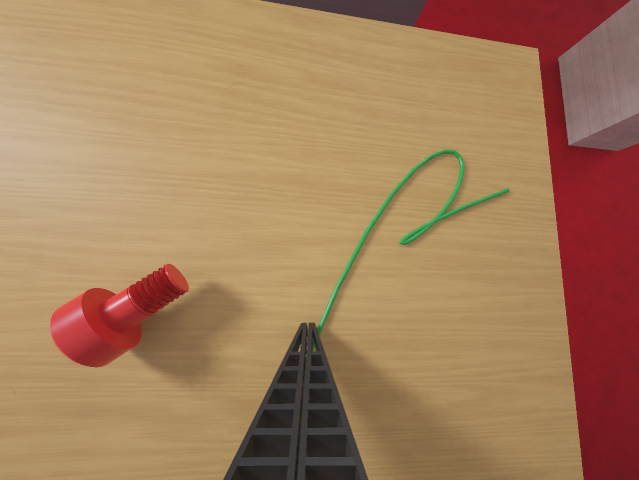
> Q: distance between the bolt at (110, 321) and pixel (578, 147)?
153.1 cm.
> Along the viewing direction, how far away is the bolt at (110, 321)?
12.8 cm.
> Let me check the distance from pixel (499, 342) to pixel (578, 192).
124.0 cm.
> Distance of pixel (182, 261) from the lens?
16.4 cm.
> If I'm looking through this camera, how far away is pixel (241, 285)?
16.7 cm.
